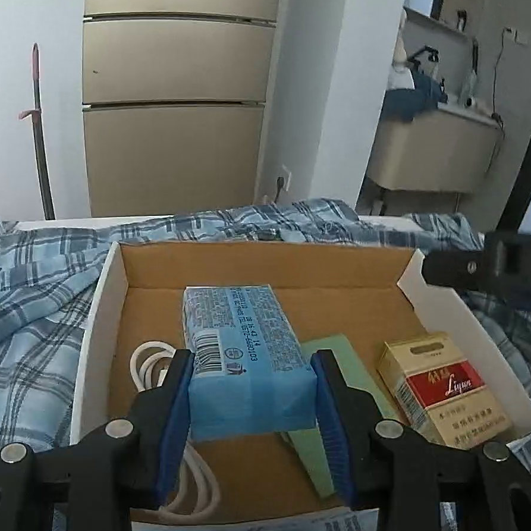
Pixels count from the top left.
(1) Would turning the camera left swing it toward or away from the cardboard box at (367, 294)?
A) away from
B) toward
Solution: A)
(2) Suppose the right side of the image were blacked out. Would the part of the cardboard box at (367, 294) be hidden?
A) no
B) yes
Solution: B)
